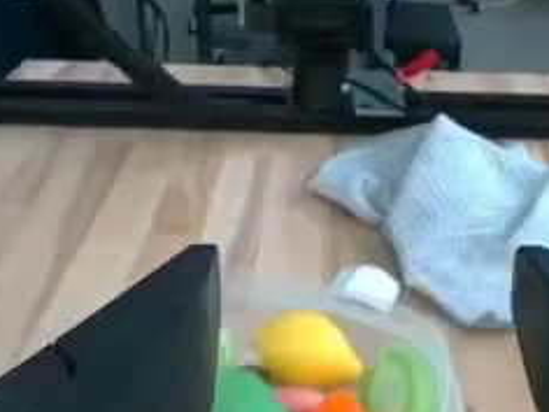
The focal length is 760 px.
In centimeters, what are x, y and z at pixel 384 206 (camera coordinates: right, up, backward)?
(8.7, 0.1, -59.5)

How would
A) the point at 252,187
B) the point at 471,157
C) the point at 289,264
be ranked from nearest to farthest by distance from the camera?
the point at 289,264 → the point at 471,157 → the point at 252,187

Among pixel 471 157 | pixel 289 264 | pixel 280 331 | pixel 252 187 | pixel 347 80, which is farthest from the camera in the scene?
pixel 347 80

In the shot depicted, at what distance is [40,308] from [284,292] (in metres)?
0.17

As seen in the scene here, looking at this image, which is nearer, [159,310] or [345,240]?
[159,310]

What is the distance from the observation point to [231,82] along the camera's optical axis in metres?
0.83

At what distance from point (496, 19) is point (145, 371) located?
168.30 inches

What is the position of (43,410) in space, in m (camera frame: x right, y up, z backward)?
(-0.018, -0.016, -0.064)

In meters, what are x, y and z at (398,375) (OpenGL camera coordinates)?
(0.065, -0.087, -0.399)

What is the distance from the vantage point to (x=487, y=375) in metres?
0.45

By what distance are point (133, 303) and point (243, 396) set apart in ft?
0.93

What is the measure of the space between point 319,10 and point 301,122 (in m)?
0.12

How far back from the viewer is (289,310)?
437 mm

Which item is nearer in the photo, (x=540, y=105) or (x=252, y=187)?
(x=252, y=187)

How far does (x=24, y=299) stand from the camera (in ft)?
1.70

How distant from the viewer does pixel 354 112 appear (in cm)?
73.5

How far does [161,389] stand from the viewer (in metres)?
0.08

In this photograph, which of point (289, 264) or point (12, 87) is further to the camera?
point (12, 87)

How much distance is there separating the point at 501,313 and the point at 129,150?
379mm

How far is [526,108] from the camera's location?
761 mm

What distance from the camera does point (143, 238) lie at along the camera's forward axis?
0.58 metres

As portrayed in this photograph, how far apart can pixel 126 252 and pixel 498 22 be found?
3.81 m

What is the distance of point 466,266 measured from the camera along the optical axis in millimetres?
539
